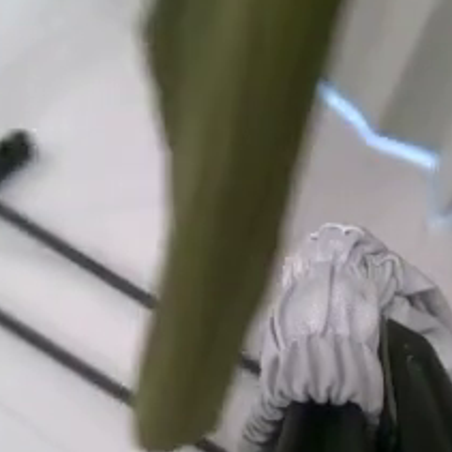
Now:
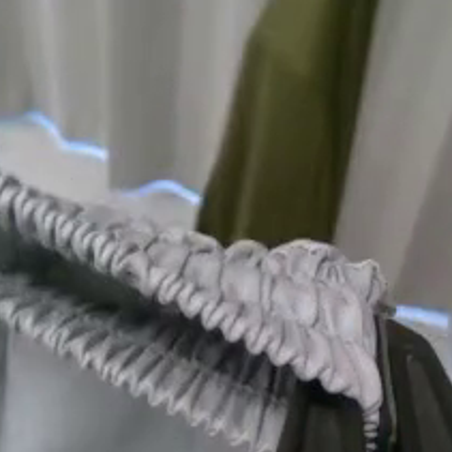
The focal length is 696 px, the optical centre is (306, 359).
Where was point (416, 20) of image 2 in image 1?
out of view
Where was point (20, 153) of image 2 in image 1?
out of view
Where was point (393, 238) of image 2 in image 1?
[388, 59]
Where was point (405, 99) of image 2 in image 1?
out of view
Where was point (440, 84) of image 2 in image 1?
out of view
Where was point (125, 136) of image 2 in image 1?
out of view
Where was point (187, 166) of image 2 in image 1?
out of view
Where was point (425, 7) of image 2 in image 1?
out of view
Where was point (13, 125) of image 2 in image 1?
out of view
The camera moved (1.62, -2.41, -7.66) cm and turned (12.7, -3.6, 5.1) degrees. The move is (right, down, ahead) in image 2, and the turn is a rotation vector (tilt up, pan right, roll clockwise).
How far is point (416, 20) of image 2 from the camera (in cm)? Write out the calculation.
Same point in image 1: out of view, so can't triangulate
Depth by eye ≈ 105.1 cm
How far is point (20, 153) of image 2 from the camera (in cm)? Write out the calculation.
Same point in image 1: out of view, so can't triangulate
Depth by eye ≈ 153.4 cm
